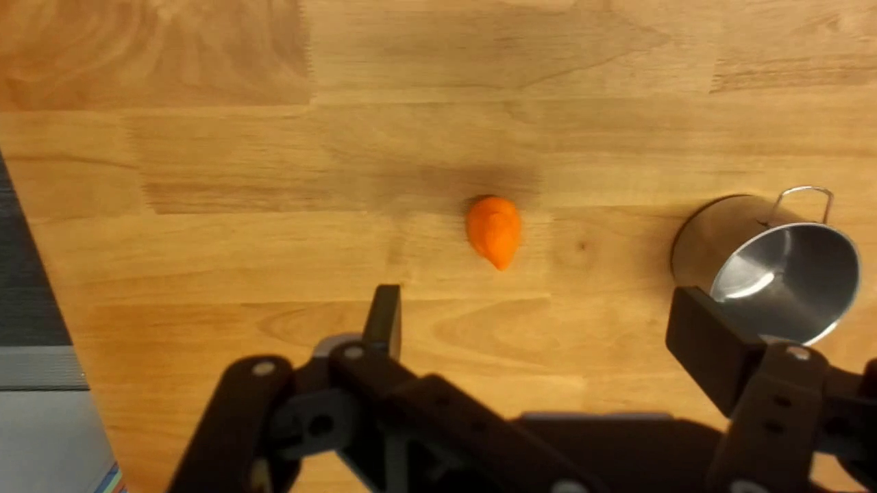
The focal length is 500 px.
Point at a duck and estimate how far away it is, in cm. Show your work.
Position in the image: (494, 232)
Edge pixels: (492, 195), (492, 265)
Apparent span = 265 - 195 = 70 px
Physical span ≈ 5.0 cm
Distance from the camera = focal length · physical span / apparent span = 500 · 5.0 / 70 = 35.7 cm
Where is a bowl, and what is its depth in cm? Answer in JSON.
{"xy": [719, 230], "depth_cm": 33.5}
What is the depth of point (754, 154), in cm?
35.1
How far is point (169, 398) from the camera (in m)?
0.444
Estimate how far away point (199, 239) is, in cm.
38.0
